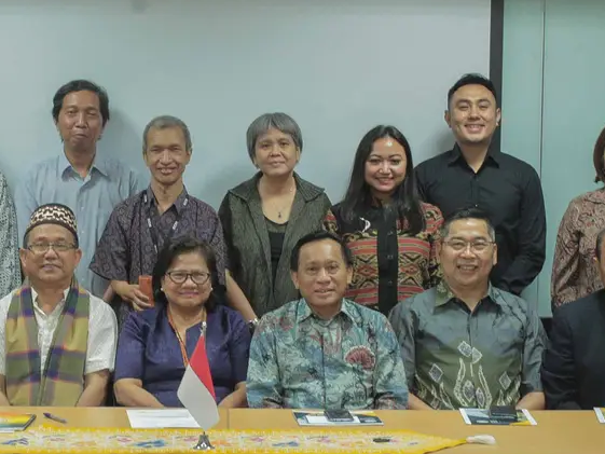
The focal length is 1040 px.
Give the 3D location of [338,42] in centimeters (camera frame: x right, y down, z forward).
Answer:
(16, -82, 463)

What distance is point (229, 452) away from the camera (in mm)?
2532

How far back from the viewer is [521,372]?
3.36 m

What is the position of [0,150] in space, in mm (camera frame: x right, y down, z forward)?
(-1350, -341, 4567)

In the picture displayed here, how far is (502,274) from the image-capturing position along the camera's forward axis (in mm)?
4047

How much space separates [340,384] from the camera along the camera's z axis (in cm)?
315

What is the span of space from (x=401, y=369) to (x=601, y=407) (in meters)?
0.64

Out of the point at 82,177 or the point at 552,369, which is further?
the point at 82,177

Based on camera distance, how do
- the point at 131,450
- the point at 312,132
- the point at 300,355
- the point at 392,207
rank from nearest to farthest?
the point at 131,450 < the point at 300,355 < the point at 392,207 < the point at 312,132

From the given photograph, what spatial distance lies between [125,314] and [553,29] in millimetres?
2320

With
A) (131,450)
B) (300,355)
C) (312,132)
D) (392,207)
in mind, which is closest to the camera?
(131,450)

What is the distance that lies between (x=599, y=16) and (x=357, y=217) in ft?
5.55

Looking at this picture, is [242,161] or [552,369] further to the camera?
[242,161]

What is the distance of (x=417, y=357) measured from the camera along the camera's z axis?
11.1ft

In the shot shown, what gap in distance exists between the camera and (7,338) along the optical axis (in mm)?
3296

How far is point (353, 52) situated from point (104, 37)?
1.11 metres

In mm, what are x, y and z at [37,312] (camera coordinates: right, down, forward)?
(-859, 277, 3338)

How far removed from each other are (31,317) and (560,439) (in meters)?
1.64

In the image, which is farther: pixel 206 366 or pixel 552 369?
pixel 552 369

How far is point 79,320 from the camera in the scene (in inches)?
131

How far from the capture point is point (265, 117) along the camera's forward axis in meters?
3.90

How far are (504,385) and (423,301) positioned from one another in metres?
0.35

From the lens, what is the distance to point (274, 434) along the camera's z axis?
8.97 ft
